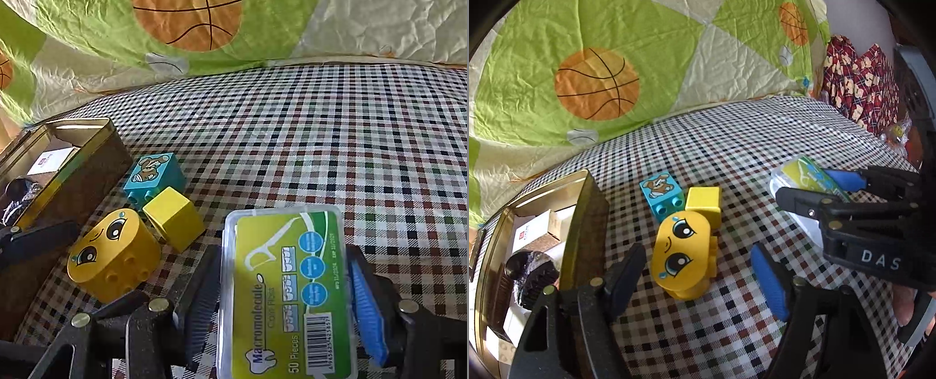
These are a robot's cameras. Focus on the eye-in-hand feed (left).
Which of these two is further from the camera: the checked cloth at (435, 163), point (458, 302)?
checked cloth at (435, 163)
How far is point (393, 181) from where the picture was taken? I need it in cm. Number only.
17.3
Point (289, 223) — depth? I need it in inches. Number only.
4.5
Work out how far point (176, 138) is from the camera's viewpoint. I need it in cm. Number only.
29.0
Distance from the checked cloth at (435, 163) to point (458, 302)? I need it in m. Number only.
0.117
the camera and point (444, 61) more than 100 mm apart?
yes
